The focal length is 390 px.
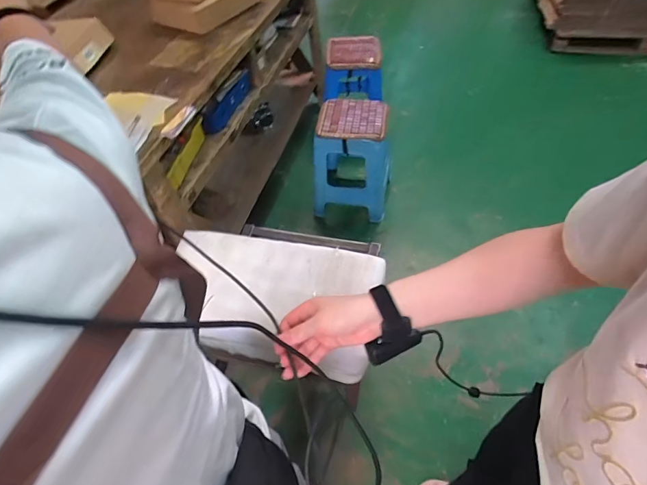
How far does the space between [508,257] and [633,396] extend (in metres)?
0.21

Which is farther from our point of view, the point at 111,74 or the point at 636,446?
the point at 111,74

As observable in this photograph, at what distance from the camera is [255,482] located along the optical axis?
0.47 metres

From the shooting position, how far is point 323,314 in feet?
1.46

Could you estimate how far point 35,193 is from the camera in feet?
0.71

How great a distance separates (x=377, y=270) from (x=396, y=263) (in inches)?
27.43

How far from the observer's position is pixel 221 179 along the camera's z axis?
162.5 centimetres

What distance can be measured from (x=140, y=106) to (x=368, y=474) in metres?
1.33

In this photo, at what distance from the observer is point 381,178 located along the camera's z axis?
177.8 cm

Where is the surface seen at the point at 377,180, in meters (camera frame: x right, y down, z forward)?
(0.253, -0.285, 1.777)

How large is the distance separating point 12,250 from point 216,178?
4.827 ft

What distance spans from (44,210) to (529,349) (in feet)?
5.15

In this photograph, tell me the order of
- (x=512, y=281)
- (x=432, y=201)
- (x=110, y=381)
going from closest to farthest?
1. (x=110, y=381)
2. (x=512, y=281)
3. (x=432, y=201)

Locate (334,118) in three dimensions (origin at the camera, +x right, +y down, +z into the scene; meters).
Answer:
(0.050, -0.529, 1.649)

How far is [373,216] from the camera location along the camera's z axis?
186.2 centimetres

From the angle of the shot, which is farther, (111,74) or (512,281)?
(111,74)

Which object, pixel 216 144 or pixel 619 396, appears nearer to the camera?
pixel 619 396

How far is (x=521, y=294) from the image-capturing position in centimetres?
43.4

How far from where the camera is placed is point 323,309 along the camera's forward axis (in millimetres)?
450

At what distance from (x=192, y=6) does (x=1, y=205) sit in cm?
150.1

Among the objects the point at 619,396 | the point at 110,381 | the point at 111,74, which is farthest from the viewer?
the point at 111,74

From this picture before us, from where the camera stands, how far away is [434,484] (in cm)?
118.0

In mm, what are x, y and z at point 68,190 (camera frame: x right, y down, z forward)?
(-152, -31, 233)
